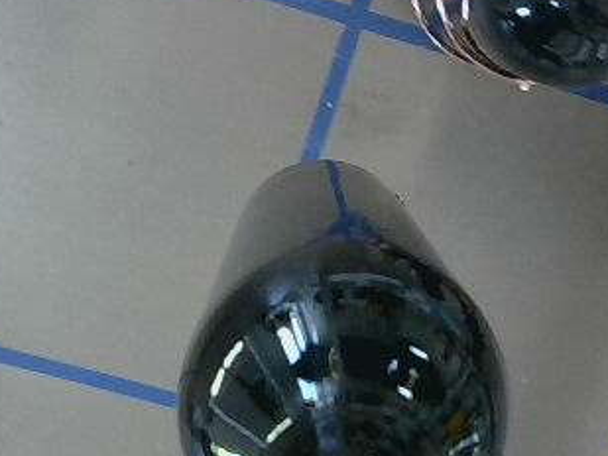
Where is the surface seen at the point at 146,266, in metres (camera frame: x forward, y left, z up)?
(0.506, 0.088, -0.021)

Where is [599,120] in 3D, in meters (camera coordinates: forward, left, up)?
(0.493, -0.160, 0.058)

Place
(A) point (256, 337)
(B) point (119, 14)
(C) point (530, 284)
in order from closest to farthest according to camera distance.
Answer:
(A) point (256, 337)
(B) point (119, 14)
(C) point (530, 284)

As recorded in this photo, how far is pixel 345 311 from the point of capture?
0.616 feet

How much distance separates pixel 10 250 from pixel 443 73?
0.255m

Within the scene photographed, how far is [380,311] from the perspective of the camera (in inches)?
7.39

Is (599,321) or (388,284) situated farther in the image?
(599,321)

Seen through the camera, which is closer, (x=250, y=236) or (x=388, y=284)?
(x=388, y=284)

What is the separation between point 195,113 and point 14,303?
14.9 centimetres

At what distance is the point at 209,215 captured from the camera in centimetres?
50.0

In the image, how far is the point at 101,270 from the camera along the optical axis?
1.660 feet

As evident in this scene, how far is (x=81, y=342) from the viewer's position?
0.517 m

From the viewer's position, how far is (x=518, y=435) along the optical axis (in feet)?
1.775

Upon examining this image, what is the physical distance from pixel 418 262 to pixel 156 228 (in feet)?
1.037

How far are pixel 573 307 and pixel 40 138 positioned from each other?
31.1 centimetres

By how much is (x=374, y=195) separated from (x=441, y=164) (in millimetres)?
216

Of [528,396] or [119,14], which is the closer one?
[119,14]

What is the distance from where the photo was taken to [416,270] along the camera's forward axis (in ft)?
0.654

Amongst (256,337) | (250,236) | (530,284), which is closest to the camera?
(256,337)

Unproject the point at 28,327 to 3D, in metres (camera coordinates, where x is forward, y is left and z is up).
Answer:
(0.514, 0.156, -0.056)

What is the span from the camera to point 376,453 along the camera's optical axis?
6.28 inches

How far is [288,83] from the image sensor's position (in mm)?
482

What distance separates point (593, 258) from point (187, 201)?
0.751ft
